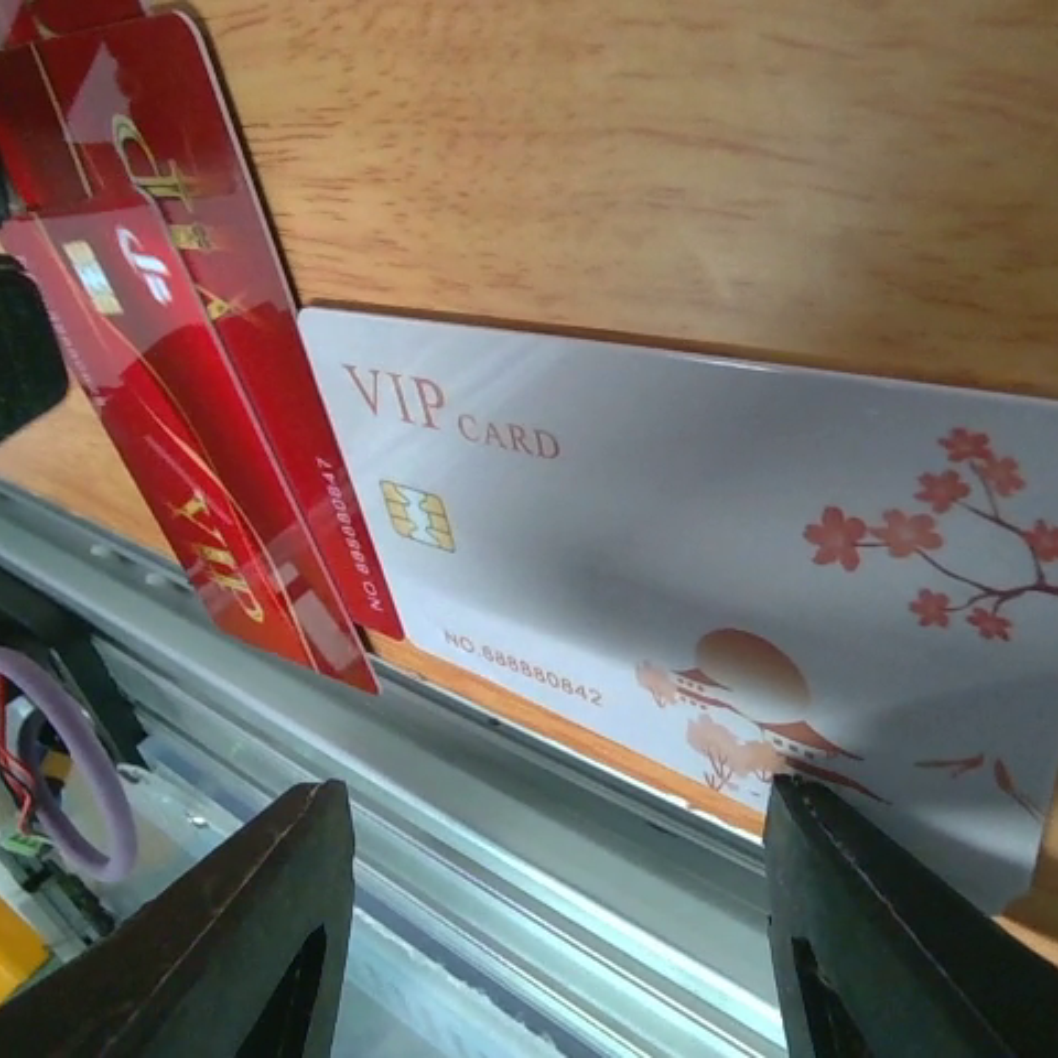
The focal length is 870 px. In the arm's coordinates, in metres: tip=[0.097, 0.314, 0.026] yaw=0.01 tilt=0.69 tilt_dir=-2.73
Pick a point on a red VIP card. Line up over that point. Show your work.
Red VIP card: pixel (67, 98)
Where the gripper would land: (646, 725)
Offset right in the image ≈ -0.089 m
Offset up in the image ≈ 0.059 m
Image right, in the arm's axes = (cos(yaw), sin(yaw)) = (cos(0.01), sin(0.01)) = (1.000, 0.010)
Image up, in the arm's axes = (-sin(yaw), cos(yaw)) = (-0.010, 1.000)
Move = offset right × image right + offset up × image up = -0.089 × (1.000, 0.010) + 0.059 × (-0.010, 1.000) = (-0.090, 0.058) m
Goal = tip + move = (0.097, 0.314) + (-0.090, 0.058) = (0.007, 0.372) m
Distance to move = √((-0.090)² + 0.058²) = 0.107 m
Already lined up (within 0.02 m)? 0.107 ≥ 0.02, so no
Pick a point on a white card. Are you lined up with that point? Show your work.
White card: pixel (748, 567)
Where the gripper would land: (646, 725)
Offset right in the image ≈ 0.008 m
Offset up in the image ≈ 0.031 m
Image right, in the arm's axes = (cos(yaw), sin(yaw)) = (cos(0.01), sin(0.01)) = (1.000, 0.010)
Image up, in the arm's axes = (-sin(yaw), cos(yaw)) = (-0.010, 1.000)
Move = offset right × image right + offset up × image up = 0.008 × (1.000, 0.010) + 0.031 × (-0.010, 1.000) = (0.008, 0.031) m
Goal = tip + move = (0.097, 0.314) + (0.008, 0.031) = (0.105, 0.345) m
Distance to move = √(0.008² + 0.031²) = 0.032 m
Lined up (within 0.02 m)? 0.032 ≥ 0.02, so no
